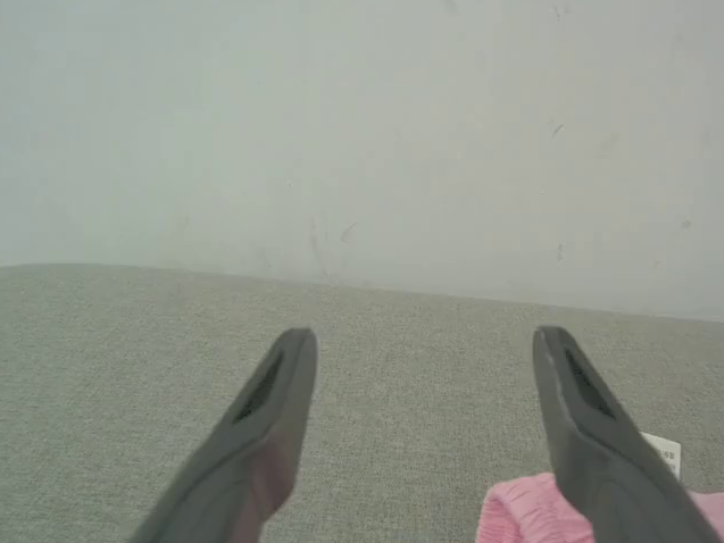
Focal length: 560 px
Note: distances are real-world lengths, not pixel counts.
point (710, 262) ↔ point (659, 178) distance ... 0.12 m
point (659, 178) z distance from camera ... 0.53 m
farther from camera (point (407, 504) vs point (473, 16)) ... point (473, 16)
